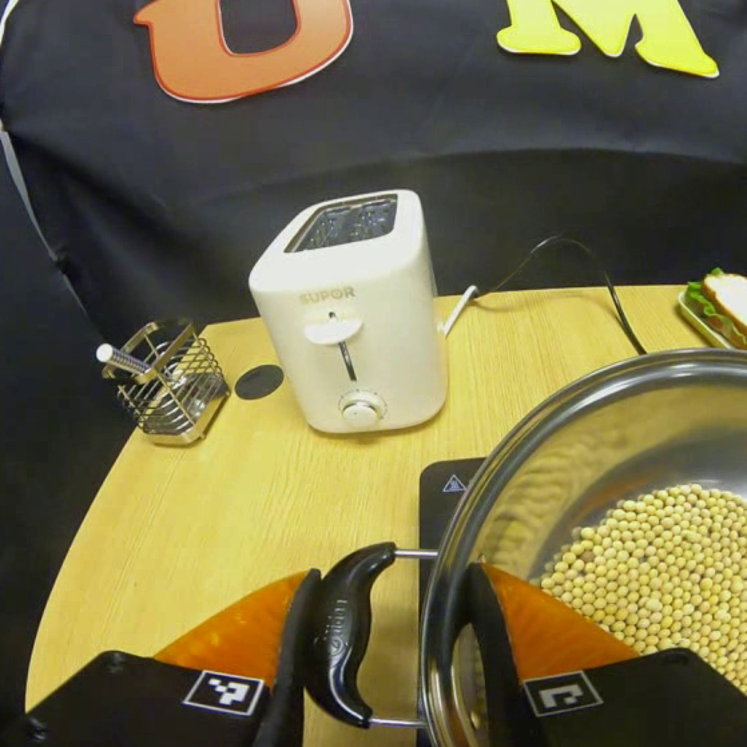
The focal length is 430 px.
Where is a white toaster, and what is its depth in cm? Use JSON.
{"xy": [342, 275], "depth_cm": 22.6}
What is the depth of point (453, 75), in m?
0.349
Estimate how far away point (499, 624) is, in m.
0.097
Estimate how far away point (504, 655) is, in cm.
8.2
